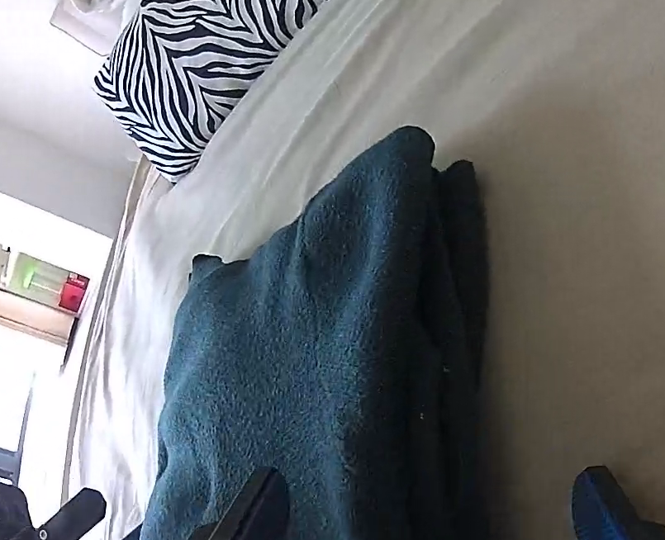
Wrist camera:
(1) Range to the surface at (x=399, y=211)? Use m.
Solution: 0.178
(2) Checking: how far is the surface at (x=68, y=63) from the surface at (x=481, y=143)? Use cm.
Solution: 223.1
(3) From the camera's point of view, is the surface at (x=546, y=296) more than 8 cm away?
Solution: Yes
